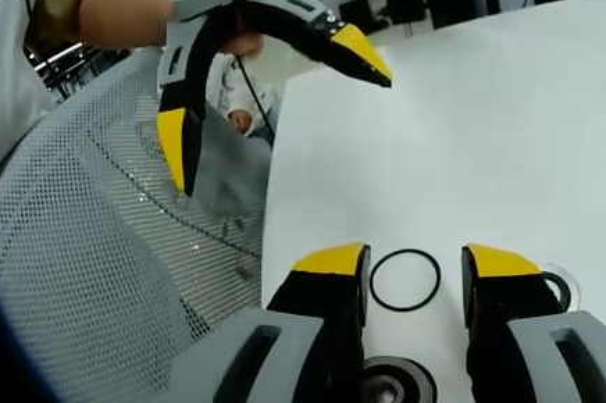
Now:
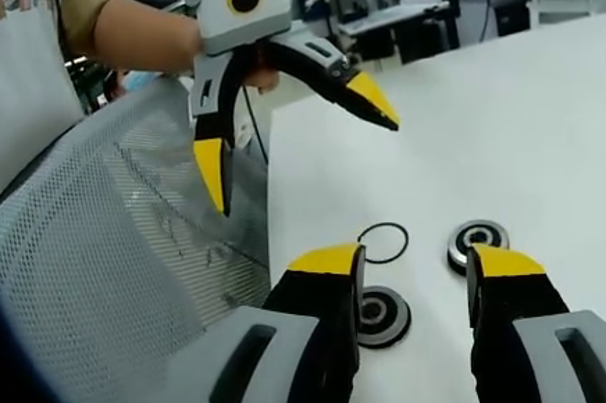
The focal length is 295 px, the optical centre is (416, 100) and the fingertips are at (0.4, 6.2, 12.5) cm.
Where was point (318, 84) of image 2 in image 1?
[302, 42]
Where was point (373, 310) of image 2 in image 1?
[388, 397]
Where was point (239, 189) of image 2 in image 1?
[238, 181]
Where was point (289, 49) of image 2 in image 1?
[269, 7]
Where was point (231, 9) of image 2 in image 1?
out of view
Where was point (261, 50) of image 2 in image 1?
[241, 12]
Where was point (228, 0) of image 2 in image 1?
out of view
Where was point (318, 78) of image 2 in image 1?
[302, 35]
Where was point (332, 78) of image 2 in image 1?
[316, 33]
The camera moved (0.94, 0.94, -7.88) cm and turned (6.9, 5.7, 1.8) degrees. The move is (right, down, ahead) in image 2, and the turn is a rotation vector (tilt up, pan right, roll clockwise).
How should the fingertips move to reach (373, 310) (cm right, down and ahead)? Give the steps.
Match in image 1: (388, 397)
Lens distortion: too large to triangulate
Depth by eye ≈ 14.0 cm
Right of the camera ≈ -2.6 cm
Down from the camera ≈ 12.4 cm
From the fingertips = (right, down, depth) - fingertips = (-2.6, 12.4, 14.0) - (0.4, 6.2, 12.5) = (-3.0, 6.2, 1.5) cm
Is that point where the fingertips would close? no
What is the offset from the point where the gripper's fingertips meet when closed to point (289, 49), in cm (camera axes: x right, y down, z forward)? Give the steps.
Match in image 1: (269, 7)
Lens distortion: large, but it mostly cancels out here
Without the rotation = (269, 7) rotated by (-6.9, -5.7, -1.8) degrees = (233, 46)
Disparity in x = 233 - 289 = -56 px
Pixels from centre = 233 - 416 = -183 px
Depth = (focal length · move right - pixels from centre · move ahead) / disparity = (295 · 0.94 - (-183) · (-7.88)) / (-56) = (277.3 - 1442.04) / (-56) = -1164.74 / (-56) = 20.8 cm
Right of the camera ≈ -9.7 cm
Down from the camera ≈ -3.9 cm
From the fingertips = (right, down, depth) - fingertips = (-9.7, -3.9, 20.8) - (0.4, 6.2, 12.5) = (-10.1, -10.1, 8.3) cm
Is that point where the fingertips would close? no
